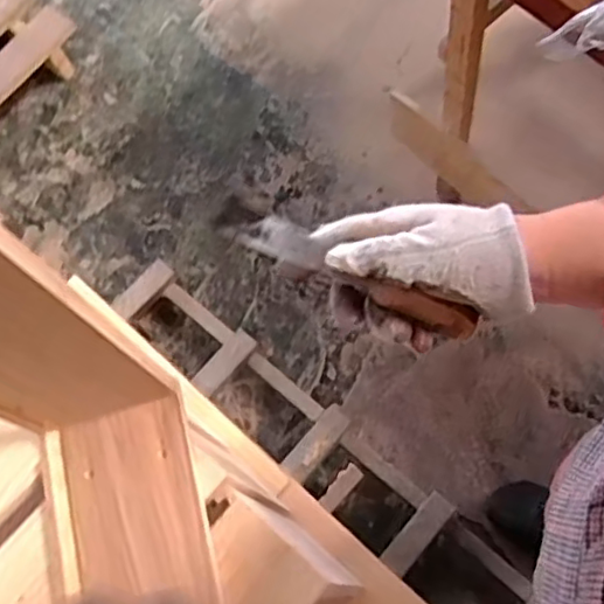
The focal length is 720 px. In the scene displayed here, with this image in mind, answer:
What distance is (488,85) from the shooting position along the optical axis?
1540mm

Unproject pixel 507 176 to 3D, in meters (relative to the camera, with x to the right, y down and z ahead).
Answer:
(0.498, -0.297, 1.720)

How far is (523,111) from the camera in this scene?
1580mm

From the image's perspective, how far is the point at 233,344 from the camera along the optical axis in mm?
1367

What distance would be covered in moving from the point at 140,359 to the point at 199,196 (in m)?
1.13

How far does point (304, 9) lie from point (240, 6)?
20.0 cm

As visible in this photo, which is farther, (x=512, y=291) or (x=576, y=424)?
(x=576, y=424)

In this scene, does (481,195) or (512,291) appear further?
(481,195)

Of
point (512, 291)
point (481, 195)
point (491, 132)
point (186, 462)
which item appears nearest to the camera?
point (512, 291)

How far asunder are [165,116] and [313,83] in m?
0.35

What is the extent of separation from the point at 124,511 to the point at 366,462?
772 millimetres

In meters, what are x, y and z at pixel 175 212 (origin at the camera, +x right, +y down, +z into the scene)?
(-0.273, -0.193, 1.609)

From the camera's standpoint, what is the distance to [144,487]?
1.796 feet

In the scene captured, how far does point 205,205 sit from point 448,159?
54.0 cm

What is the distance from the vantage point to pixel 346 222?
429 millimetres

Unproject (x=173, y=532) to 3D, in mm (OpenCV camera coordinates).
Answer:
(-95, 173, 531)

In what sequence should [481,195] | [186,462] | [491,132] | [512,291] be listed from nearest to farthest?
[512,291], [186,462], [481,195], [491,132]

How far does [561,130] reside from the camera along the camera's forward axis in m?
1.60

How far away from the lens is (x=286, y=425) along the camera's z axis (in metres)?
1.43

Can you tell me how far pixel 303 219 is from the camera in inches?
61.73

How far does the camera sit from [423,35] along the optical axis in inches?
65.86

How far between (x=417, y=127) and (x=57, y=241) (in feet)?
2.71
